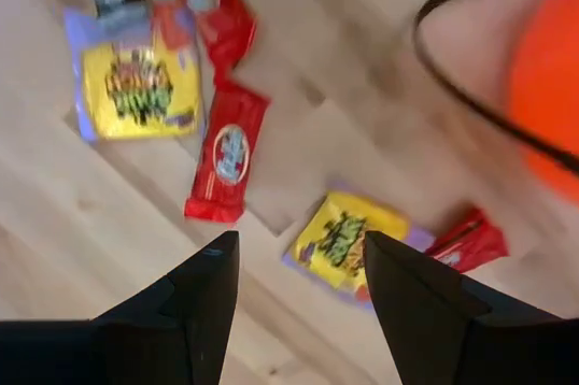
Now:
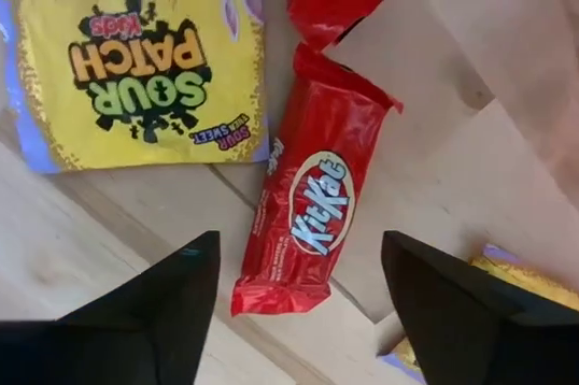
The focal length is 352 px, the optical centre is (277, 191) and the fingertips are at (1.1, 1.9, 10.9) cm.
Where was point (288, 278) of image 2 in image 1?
[215, 199]
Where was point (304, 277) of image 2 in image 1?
[225, 199]
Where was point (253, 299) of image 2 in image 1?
[196, 209]
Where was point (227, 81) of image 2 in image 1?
[181, 92]
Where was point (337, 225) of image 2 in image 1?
[240, 167]
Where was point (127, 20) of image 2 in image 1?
[132, 65]
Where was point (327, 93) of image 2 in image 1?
[230, 95]
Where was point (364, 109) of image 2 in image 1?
[250, 103]
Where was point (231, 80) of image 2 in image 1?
[183, 92]
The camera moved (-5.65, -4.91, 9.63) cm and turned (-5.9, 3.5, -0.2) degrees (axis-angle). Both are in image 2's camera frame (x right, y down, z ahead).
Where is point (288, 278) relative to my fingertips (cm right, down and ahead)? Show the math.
Same point in image 1: (215, 199)
Lens distortion: small
With the camera's turn undone = (215, 199) rotated by (5.9, -3.5, 0.2) degrees = (192, 162)
Shift in y = 162 - 278 = -116 px
Pixels from centre = 162 - 191 = -29 px
Depth = (focal length · move down - pixels from centre · move ahead) / shift = (352 · (-4.91) - (-29) · 9.63) / (-116) = (-1728.32 - (-279.27)) / (-116) = -1449.05 / (-116) = 12.5 cm
Right of the camera = (x - centre x) · depth / focal length = (288 - 277) · 12.5 / 352 = 0.4 cm
Down from the camera = (y - centre y) · depth / focal length = (278 - 191) · 12.5 / 352 = 3.1 cm
From the fingertips = (right, down, depth) - fingertips = (0.4, 3.1, 12.5) - (1.1, 1.9, 10.9) = (-0.7, 1.2, 1.6) cm
If I closed now, would that point be between the fingertips? maybe
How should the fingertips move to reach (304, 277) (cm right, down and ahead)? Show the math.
Same point in image 1: (225, 199)
Lens distortion: small
With the camera's turn undone = (225, 199) rotated by (5.9, -3.5, 0.2) degrees = (203, 162)
Shift in y = 162 - 277 = -115 px
Pixels from centre = 162 - 191 = -29 px
Depth = (focal length · move down - pixels from centre · move ahead) / shift = (352 · (-4.91) - (-29) · 9.63) / (-115) = (-1728.32 - (-279.27)) / (-115) = -1449.05 / (-115) = 12.6 cm
Right of the camera = (x - centre x) · depth / focal length = (304 - 277) · 12.6 / 352 = 1.0 cm
Down from the camera = (y - centre y) · depth / focal length = (277 - 191) · 12.6 / 352 = 3.1 cm
From the fingertips = (right, down, depth) - fingertips = (1.0, 3.1, 12.6) - (1.1, 1.9, 10.9) = (-0.1, 1.2, 1.7) cm
If I closed now, would that point be between the fingertips? maybe
